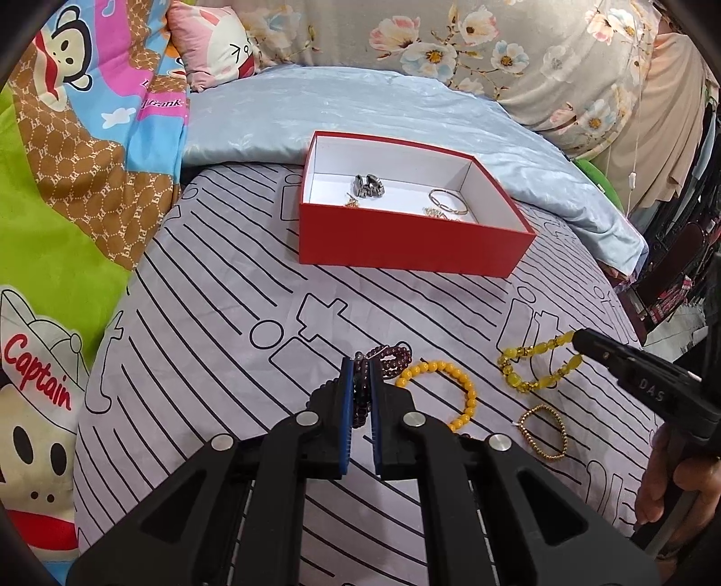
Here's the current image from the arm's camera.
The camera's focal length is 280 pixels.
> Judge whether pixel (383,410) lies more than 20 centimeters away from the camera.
No
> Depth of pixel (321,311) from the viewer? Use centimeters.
22.0 centimeters
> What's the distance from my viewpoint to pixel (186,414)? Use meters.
0.147 meters
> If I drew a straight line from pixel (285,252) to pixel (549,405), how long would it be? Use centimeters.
28.5 centimeters
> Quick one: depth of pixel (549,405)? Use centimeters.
19.3 centimeters
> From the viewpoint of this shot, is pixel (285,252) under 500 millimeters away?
Yes
